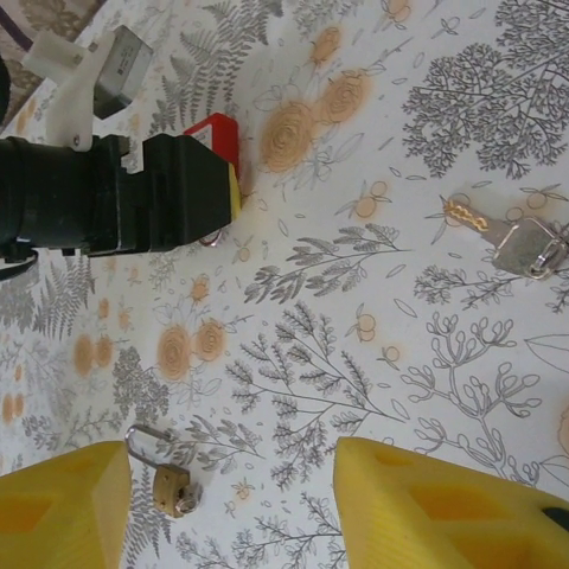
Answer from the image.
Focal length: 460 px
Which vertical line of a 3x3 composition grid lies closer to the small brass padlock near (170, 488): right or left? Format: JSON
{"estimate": "left"}
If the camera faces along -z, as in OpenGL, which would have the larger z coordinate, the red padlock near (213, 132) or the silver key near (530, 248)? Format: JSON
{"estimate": "the silver key"}
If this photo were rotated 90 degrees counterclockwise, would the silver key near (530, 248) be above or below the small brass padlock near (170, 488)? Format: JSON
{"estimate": "above"}
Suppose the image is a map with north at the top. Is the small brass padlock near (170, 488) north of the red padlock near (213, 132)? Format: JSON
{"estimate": "no"}
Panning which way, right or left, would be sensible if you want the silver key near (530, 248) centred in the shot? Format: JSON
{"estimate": "right"}
